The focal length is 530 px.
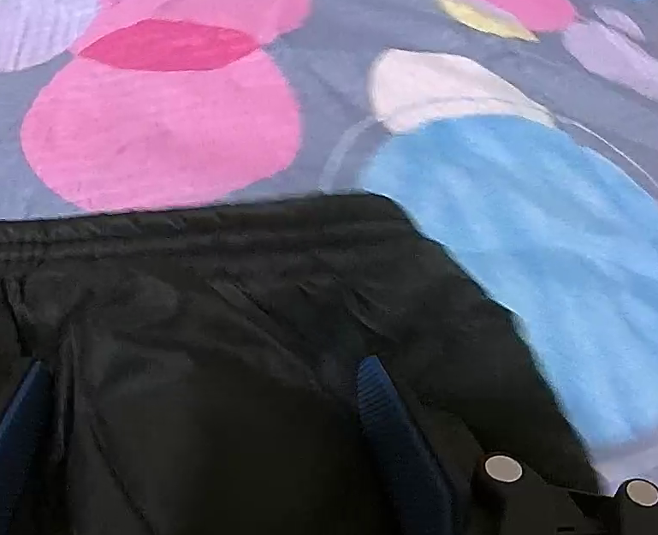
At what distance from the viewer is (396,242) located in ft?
0.535

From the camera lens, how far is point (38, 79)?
20.7cm

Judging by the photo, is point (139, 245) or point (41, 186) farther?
point (41, 186)

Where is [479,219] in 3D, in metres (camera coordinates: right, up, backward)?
(0.055, 0.016, -0.184)

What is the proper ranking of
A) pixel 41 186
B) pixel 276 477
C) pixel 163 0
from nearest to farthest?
pixel 276 477, pixel 41 186, pixel 163 0

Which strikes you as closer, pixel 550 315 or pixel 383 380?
pixel 383 380

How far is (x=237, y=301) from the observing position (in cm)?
14.2

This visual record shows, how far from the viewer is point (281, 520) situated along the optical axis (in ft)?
0.342

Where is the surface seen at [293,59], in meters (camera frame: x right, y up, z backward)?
(-0.014, 0.095, -0.229)

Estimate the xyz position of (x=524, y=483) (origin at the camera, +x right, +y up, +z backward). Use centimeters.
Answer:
(3.3, -3.4, -7.7)

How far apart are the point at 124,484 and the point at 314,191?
0.115 meters

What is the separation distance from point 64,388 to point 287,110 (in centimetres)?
13.9

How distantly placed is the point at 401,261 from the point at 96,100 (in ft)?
0.472

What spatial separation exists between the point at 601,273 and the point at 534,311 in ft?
0.120

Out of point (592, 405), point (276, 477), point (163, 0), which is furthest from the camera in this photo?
point (163, 0)

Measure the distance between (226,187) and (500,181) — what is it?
0.344 ft

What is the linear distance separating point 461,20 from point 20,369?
0.282m

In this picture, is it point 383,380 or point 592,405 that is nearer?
point 383,380

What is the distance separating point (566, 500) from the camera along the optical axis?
0.080 metres

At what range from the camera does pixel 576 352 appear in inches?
6.15

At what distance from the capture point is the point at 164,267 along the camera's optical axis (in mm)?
145

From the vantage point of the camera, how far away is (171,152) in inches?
7.34

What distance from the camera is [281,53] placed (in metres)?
0.232
